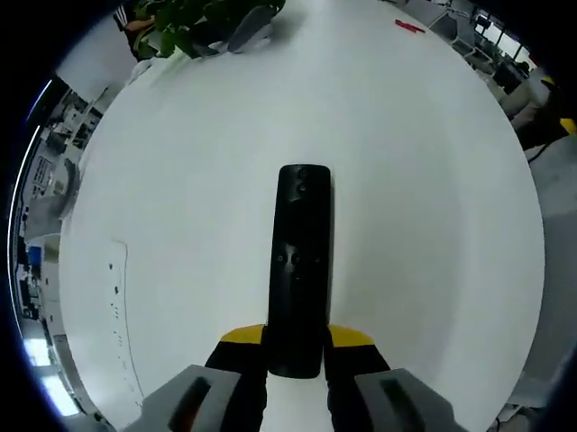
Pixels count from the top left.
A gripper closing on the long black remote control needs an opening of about 0.04 metres.
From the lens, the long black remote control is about 0.10 metres away.
